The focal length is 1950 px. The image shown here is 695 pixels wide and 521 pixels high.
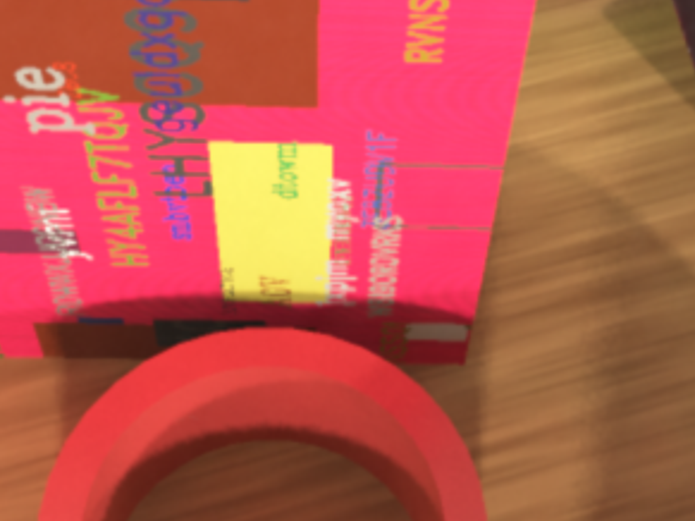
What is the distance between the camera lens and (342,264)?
425 millimetres

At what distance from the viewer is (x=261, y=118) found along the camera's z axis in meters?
0.366

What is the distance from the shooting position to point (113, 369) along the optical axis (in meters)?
0.477

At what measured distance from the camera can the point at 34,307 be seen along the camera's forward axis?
44.9 cm

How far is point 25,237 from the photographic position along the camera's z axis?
1.362ft

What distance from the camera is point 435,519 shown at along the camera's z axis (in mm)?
429
